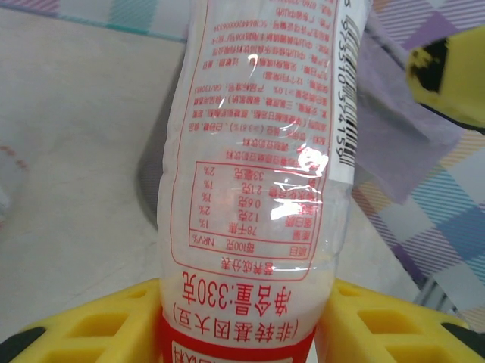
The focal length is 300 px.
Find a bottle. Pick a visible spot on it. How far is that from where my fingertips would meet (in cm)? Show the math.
Where the fingertips would meet: pixel (240, 294), depth ≈ 9.3 cm
Bottle: pixel (258, 167), depth ≈ 6.0 cm
Forward = object depth - fingertip depth = 6.0 - 9.3 = -3.3 cm
Right of the fingertips ≈ 0.3 cm
Down from the fingertips ≈ -3.8 cm
Total distance = √(forward² + right² + down²) = √((-3.3)² + 0.3² + (-3.8)²) = 5.0 cm
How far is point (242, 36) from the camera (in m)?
0.06
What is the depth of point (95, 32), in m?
0.53
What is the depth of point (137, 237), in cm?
34.9
